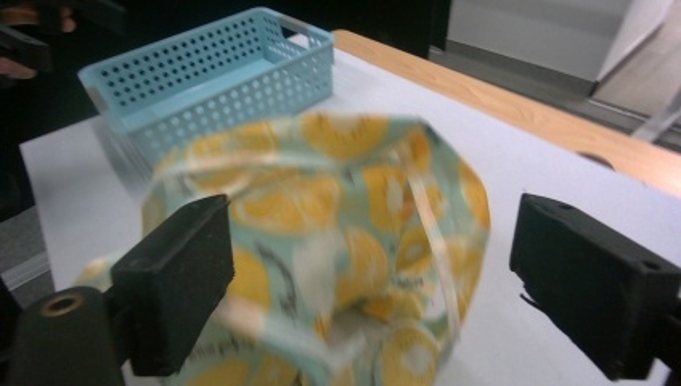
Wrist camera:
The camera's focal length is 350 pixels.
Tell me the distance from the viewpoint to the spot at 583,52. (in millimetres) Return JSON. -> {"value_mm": 1434}
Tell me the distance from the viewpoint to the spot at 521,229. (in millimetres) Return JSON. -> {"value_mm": 90}
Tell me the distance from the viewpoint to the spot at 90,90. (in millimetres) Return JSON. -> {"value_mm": 424}
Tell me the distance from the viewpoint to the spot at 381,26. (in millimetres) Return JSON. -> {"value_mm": 1494}
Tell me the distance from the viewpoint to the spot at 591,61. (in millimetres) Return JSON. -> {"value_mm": 1431}
